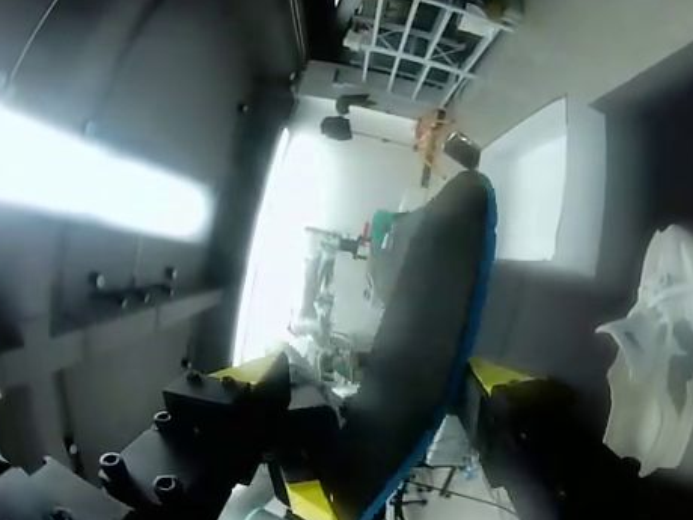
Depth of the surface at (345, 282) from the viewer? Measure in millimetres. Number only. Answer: 4612
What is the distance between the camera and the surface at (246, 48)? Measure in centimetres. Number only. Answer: 331.0
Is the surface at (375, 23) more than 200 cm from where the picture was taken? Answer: Yes
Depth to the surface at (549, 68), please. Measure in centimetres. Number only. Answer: 174.4
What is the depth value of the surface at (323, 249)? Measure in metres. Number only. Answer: 1.801
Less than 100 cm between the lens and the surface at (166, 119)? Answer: No
